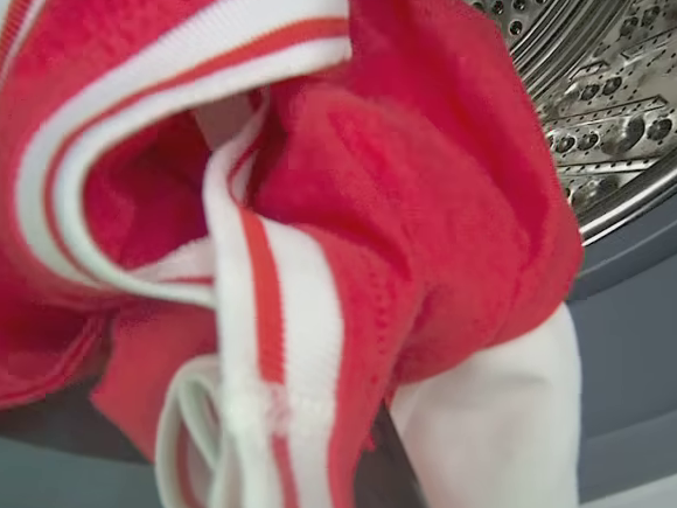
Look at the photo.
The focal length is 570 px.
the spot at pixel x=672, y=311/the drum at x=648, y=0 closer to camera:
spot at pixel x=672, y=311
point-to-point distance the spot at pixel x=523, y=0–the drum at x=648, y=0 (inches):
3
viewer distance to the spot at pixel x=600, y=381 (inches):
5
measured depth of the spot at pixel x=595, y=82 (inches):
14
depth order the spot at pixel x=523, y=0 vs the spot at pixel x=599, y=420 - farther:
spot at pixel x=523, y=0
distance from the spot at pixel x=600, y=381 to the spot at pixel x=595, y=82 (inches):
11
